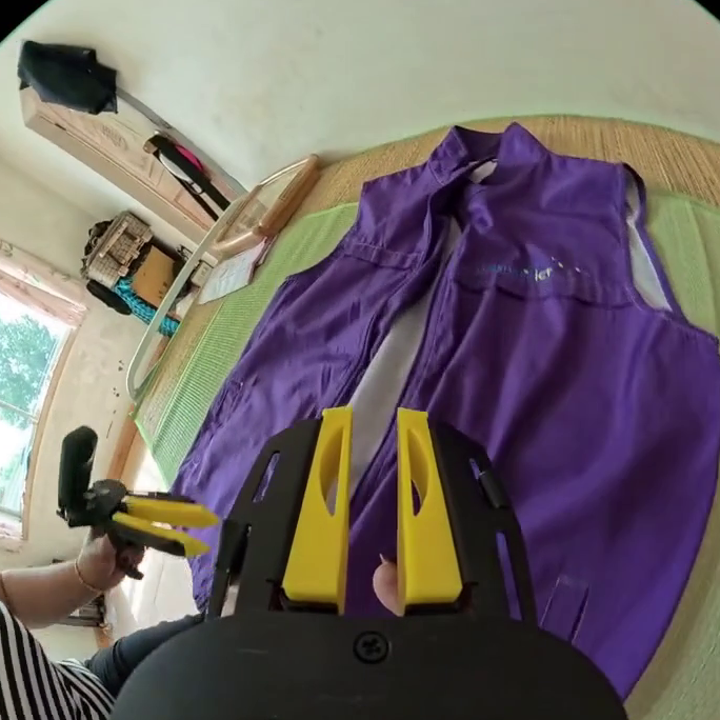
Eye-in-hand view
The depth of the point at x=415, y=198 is 472mm.
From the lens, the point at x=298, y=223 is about 723mm away.
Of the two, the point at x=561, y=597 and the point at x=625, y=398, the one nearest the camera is the point at x=561, y=597.
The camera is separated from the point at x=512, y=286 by 284mm.
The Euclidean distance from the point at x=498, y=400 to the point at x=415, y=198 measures 389mm.
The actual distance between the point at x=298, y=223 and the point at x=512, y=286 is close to 604mm.
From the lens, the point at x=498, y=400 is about 242mm away.
